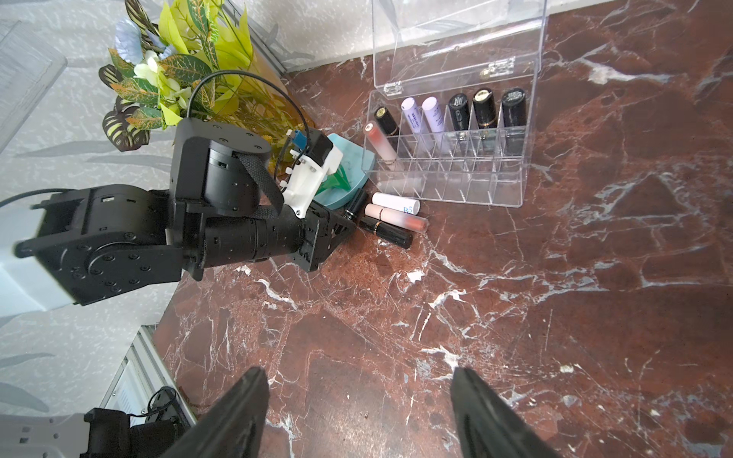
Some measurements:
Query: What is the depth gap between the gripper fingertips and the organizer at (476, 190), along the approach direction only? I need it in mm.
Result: Roughly 240 millimeters.
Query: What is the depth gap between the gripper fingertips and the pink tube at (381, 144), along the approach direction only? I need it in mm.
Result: Roughly 281 millimeters.
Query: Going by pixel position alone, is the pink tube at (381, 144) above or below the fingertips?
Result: In the picture, the pink tube at (381, 144) is above the fingertips.
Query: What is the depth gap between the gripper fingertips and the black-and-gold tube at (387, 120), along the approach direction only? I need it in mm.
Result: Roughly 294 millimeters.
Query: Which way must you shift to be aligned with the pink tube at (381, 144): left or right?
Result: Easy: right.
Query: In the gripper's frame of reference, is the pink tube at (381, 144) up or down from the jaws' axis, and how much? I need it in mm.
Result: Move the gripper 32 millimeters up.
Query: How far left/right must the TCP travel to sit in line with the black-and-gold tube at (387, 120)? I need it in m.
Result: About 0.035 meters right, I think.
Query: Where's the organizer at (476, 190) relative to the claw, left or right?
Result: Looks like right.
